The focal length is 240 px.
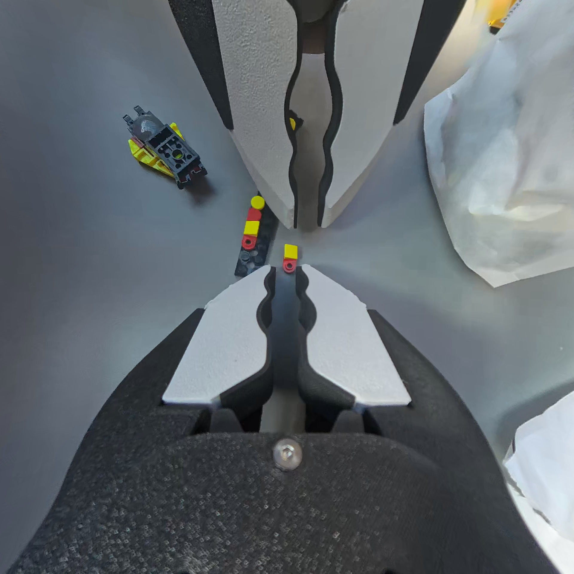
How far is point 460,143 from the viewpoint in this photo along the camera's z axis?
0.141 metres

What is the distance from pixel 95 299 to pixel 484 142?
229 millimetres

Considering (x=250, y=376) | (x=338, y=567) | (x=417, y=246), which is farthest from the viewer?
(x=417, y=246)

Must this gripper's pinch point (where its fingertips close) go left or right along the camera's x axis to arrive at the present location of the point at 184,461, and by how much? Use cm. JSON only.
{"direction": "left", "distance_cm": 2.0}

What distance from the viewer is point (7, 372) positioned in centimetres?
12.6

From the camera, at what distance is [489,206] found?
126 millimetres

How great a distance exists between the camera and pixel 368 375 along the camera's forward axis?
0.230 ft

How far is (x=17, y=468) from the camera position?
122mm

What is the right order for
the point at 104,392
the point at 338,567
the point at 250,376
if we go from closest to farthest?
the point at 338,567 → the point at 250,376 → the point at 104,392

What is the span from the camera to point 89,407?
128mm

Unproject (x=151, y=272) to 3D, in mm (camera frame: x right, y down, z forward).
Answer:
(-79, -9, 140)

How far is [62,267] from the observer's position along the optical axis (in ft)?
0.444

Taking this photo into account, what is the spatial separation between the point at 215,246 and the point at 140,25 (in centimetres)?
15.5

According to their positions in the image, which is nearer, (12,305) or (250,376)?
(250,376)

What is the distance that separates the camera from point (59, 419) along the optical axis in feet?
0.414

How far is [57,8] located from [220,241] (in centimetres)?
18.2

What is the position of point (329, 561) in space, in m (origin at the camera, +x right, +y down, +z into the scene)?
(0.007, 0.042, 0.037)

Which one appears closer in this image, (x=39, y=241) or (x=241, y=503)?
(x=241, y=503)

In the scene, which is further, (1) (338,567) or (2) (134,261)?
(2) (134,261)

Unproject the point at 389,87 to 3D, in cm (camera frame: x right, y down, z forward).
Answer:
(3.7, -7.3, 8.8)

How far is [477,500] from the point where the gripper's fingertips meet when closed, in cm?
11.6

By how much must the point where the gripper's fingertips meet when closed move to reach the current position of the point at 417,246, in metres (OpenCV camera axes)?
(0.086, -0.016, 0.015)

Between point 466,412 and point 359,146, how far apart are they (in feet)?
0.328

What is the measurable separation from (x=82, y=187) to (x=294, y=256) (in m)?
0.131

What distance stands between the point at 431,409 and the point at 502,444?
0.143 meters

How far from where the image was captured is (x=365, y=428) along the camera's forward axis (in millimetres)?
62

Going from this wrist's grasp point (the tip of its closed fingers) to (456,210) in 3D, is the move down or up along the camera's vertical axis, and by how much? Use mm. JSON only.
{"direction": "up", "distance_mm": 36}
